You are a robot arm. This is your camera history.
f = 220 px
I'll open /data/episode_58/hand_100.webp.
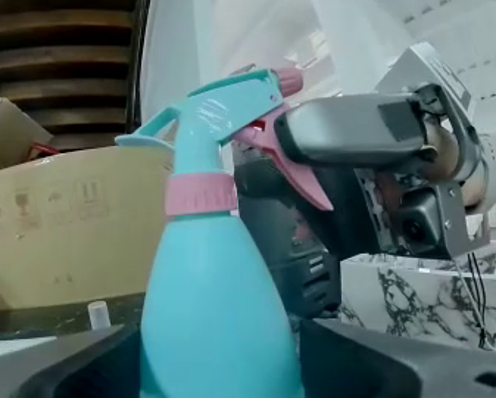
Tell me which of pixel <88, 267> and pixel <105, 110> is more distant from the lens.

pixel <105, 110>

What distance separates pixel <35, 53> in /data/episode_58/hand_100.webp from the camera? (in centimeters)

103.0

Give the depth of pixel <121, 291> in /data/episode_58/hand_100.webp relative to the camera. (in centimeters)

34.2

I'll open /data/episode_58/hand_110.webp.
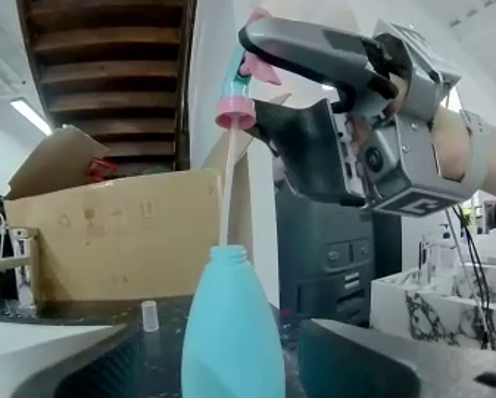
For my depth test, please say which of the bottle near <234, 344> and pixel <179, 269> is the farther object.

pixel <179, 269>

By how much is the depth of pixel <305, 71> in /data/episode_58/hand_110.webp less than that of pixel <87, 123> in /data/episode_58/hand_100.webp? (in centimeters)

149.1

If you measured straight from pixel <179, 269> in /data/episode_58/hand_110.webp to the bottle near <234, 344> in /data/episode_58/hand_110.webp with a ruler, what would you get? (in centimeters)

36.2

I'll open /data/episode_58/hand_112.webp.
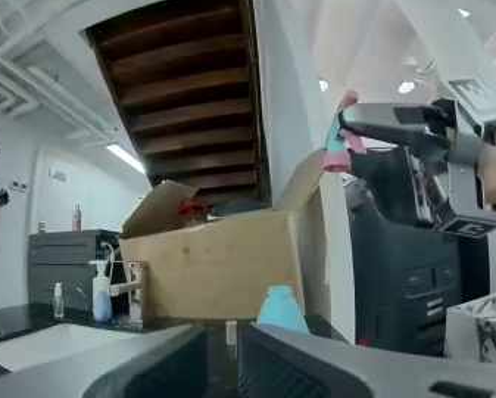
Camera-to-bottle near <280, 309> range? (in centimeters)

21.6

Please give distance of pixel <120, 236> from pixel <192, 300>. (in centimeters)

30.4

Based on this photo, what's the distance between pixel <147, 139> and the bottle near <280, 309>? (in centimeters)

232.3

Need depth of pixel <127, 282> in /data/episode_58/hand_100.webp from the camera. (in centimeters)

34.8

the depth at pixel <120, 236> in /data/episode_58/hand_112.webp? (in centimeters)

61.8

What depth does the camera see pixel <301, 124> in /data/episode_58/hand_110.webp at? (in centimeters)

19.1

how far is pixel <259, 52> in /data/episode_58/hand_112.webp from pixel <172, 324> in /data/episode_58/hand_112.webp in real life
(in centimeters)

236.8

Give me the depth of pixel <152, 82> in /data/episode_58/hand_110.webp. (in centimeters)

168.1

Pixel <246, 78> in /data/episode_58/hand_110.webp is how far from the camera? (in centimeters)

16.2

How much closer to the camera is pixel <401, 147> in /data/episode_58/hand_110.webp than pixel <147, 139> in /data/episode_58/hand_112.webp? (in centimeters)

201.2

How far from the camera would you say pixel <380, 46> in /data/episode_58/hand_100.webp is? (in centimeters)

104.2

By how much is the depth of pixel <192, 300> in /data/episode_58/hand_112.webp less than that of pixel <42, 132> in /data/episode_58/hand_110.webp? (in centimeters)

233.0

